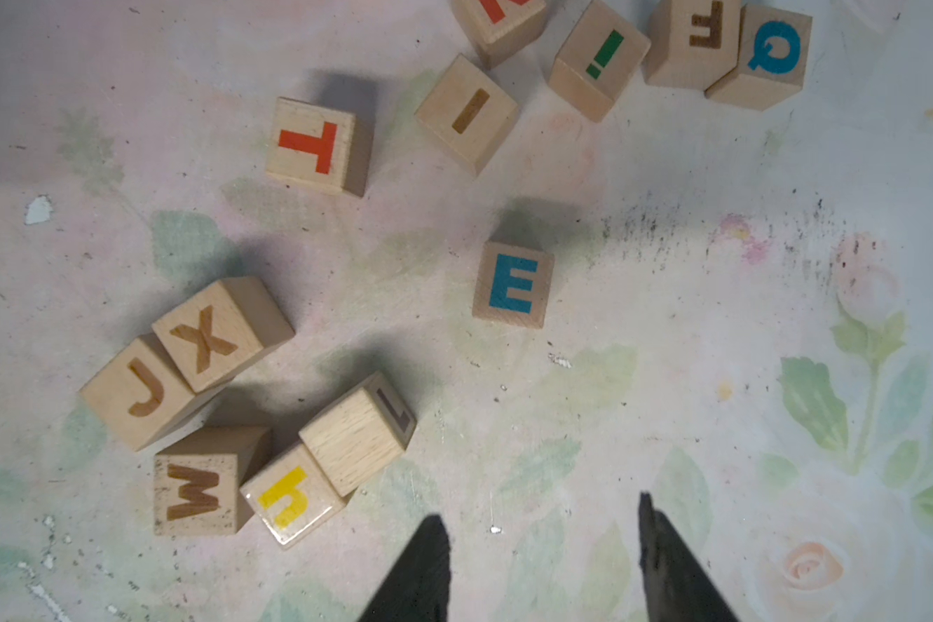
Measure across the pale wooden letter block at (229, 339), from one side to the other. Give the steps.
Actual size ≈ 3.2 cm
Opposite edges: (199, 293), (247, 367)
Size in the image = √((247 - 199)² + (367 - 293)²) = 88 px
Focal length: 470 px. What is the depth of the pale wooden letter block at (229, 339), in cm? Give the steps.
Distance = focal length · actual size / size in the image = 470 · 3.2 / 88 = 17.1 cm
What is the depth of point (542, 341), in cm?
22.0
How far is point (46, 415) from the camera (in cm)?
20.0
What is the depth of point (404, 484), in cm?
21.5
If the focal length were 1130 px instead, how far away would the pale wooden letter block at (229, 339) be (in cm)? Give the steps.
Distance = focal length · actual size / size in the image = 1130 · 3.2 / 88 = 41.1 cm
